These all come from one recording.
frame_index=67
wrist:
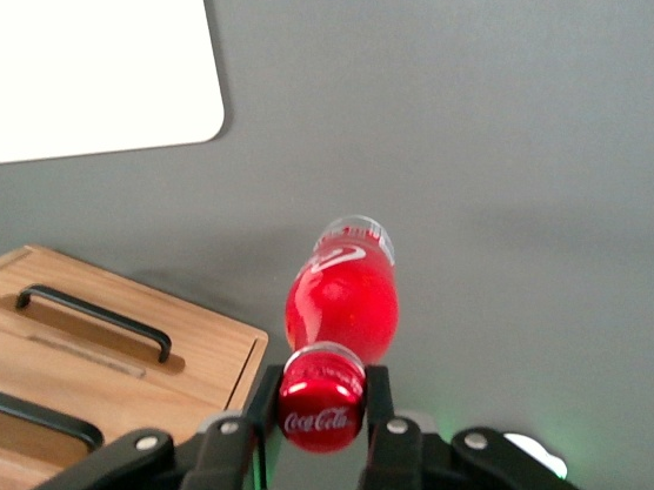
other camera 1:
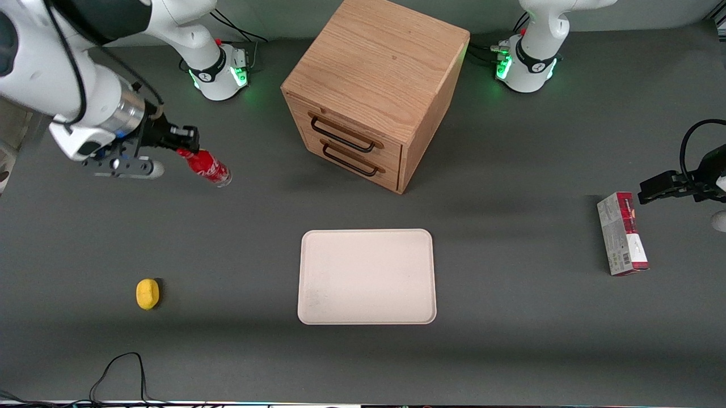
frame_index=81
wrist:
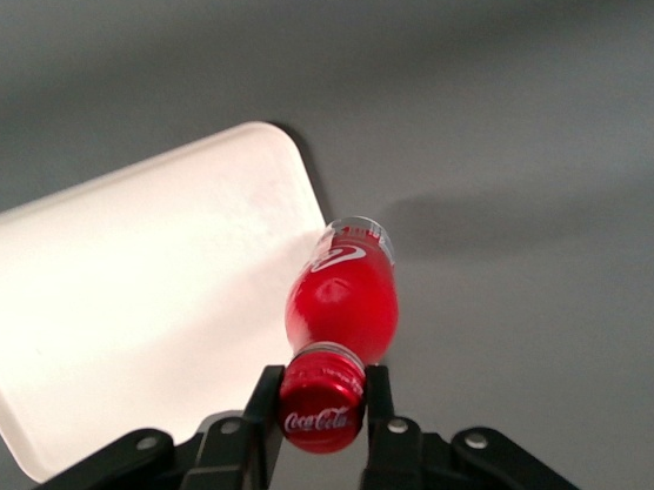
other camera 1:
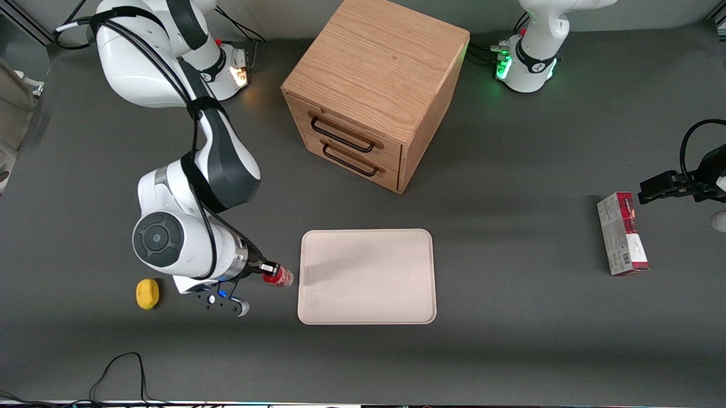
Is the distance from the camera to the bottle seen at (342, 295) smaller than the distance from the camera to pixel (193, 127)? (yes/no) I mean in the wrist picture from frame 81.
Yes
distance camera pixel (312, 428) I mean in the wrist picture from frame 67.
135mm
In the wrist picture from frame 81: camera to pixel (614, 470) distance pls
416mm
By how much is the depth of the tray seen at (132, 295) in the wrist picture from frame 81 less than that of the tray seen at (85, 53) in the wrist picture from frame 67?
104mm
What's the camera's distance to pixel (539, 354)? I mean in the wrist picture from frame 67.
628mm
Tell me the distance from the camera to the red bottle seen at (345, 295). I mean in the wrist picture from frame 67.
188mm
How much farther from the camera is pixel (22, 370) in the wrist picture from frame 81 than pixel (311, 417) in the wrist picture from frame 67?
308mm
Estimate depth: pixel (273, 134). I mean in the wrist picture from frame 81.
364mm
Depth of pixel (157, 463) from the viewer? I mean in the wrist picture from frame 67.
104mm
